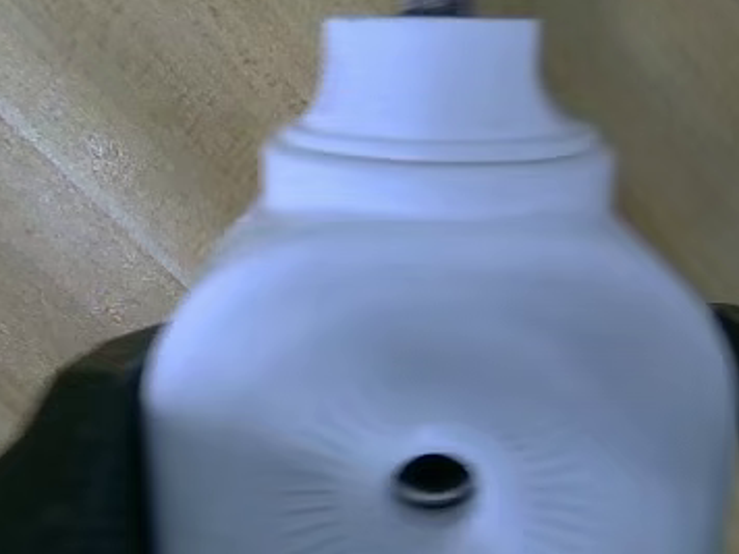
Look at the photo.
Input: Distance, the spot at pixel 333,40 to the spot at pixel 590,397, in m? Digits only.
Output: 0.042
Input: Tell me how far into the scene the spot at pixel 333,40 sits, measured from the camera. (in m) Digits only.
Output: 0.079
Input: the camera and the spot at pixel 513,113 less than 0.1 metres apart? (yes/no)
Output: yes
